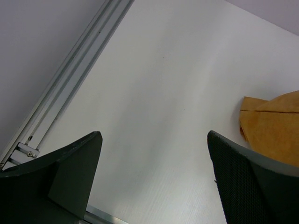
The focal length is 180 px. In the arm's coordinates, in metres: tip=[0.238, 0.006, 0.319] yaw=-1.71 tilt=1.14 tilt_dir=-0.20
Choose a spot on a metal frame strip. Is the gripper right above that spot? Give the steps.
Metal frame strip: pixel (70, 84)
Going straight down, the gripper lands at: (137, 153)
Gap right in the picture ~ -0.177 m
Gap up in the picture ~ 0.175 m
Picture right, in the arm's axes = (cos(yaw), sin(yaw)) = (cos(-1.71), sin(-1.71)) = (-0.139, -0.990)
Picture up, in the arm's axes = (-sin(yaw), cos(yaw)) = (0.990, -0.139)
Move = gap right * picture right + gap up * picture up = -0.177 * (-0.139, -0.990) + 0.175 * (0.990, -0.139) = (0.198, 0.151) m
New position = tip + move = (0.238, 0.006) + (0.198, 0.151) = (0.436, 0.157) m
Length of the move = sqrt(0.198**2 + 0.151**2) = 0.249 m
Lined up (within 0.02 m)? 0.249 >= 0.02, so no
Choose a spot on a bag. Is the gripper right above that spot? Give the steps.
Bag: pixel (275, 121)
Going straight down, the gripper lands at: (137, 153)
Gap right in the picture ~ 0.252 m
Gap up in the picture ~ 0.053 m
Picture right, in the arm's axes = (cos(yaw), sin(yaw)) = (cos(-1.71), sin(-1.71)) = (-0.139, -0.990)
Picture up, in the arm's axes = (-sin(yaw), cos(yaw)) = (0.990, -0.139)
Move = gap right * picture right + gap up * picture up = 0.252 * (-0.139, -0.990) + 0.053 * (0.990, -0.139) = (0.017, -0.257) m
New position = tip + move = (0.238, 0.006) + (0.017, -0.257) = (0.255, -0.251) m
Length of the move = sqrt(0.017**2 + (-0.257)**2) = 0.258 m
Lined up (within 0.02 m)? 0.258 >= 0.02, so no
